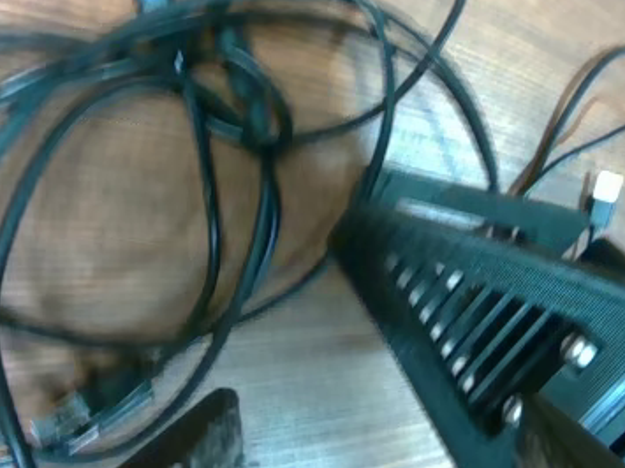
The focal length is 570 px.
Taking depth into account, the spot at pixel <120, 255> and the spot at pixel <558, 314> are 0.119 m apart.
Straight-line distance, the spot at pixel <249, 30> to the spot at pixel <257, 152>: 0.037 m.
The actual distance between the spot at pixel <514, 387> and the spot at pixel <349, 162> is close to 0.103 m.
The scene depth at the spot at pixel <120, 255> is 0.170 m.
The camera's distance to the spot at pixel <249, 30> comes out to 0.177 m.
